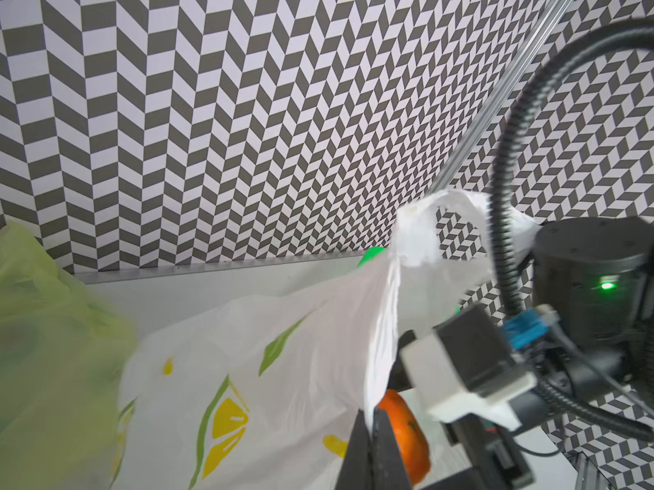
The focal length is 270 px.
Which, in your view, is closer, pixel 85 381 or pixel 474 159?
pixel 85 381

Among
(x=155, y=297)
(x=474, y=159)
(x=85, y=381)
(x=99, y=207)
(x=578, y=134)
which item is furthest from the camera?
(x=474, y=159)

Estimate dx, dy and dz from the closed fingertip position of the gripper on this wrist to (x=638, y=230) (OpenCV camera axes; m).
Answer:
(0.172, -0.066, 0.050)

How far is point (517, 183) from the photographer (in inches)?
25.46

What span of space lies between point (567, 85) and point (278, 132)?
0.629 m

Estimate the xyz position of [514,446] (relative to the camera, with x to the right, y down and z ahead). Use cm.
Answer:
(10.7, 10.9, 13.9)

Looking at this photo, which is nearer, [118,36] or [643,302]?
[643,302]

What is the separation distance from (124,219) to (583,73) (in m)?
0.889

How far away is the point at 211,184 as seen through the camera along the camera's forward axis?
45.6 cm

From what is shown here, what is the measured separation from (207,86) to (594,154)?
28.52 inches

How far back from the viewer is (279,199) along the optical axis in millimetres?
544

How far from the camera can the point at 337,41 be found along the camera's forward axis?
0.409 m

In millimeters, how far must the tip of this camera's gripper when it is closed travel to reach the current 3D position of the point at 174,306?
450

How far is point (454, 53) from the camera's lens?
522 millimetres

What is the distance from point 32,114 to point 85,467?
0.331 meters

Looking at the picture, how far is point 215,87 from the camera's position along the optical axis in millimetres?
375

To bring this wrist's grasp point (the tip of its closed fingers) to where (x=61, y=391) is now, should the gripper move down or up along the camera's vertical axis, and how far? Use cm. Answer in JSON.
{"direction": "down", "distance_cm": 9.5}

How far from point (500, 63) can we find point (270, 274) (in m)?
0.677

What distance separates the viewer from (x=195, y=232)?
0.497 m

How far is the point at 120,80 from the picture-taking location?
13.05 inches

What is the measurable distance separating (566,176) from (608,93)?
0.159 meters

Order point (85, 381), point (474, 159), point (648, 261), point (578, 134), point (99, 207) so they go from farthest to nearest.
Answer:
point (474, 159), point (578, 134), point (99, 207), point (85, 381), point (648, 261)

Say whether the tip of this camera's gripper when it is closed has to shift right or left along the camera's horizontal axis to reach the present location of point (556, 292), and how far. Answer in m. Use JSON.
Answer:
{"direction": "right", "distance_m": 0.130}

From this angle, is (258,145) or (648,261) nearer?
(648,261)

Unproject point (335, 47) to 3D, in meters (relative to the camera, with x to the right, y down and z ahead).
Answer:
(0.017, -0.262, 0.412)

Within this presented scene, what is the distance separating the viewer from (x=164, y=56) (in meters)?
0.335

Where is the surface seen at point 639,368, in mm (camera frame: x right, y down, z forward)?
(198, 73, 146)
